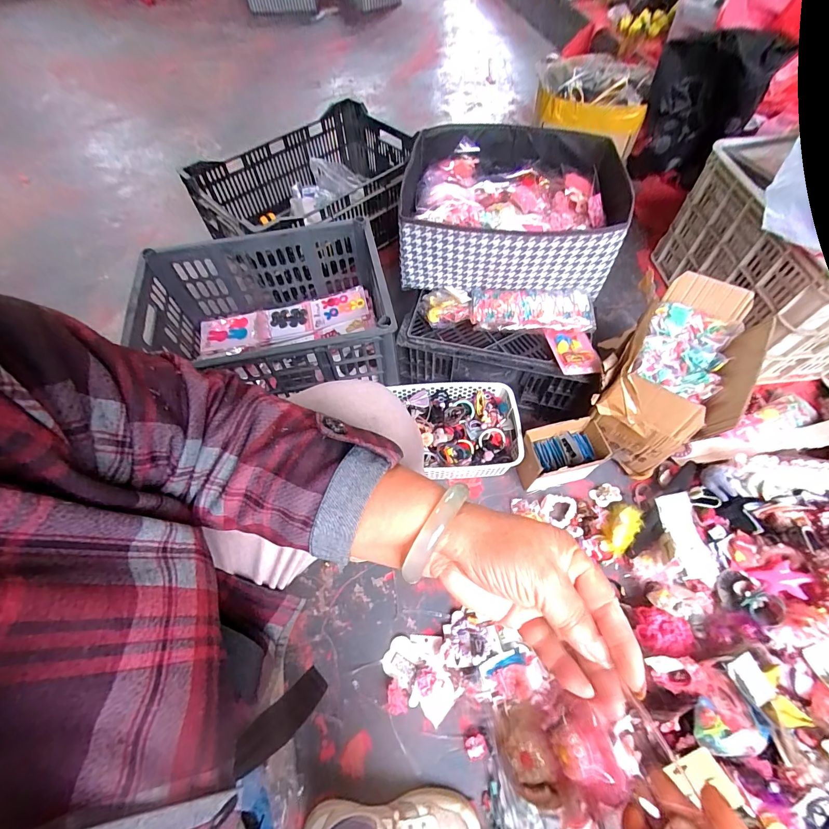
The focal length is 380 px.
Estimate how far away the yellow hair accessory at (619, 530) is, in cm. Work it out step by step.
Edges: (634, 505), (605, 552)
Actual span ≈ 10.4 cm
Span in the image = √((634 − 605)² + (552 − 505)²) = 55 px
Depth = focal length × actual span ÷ span in the image = 380 × 10.4 ÷ 55 = 71.9 cm
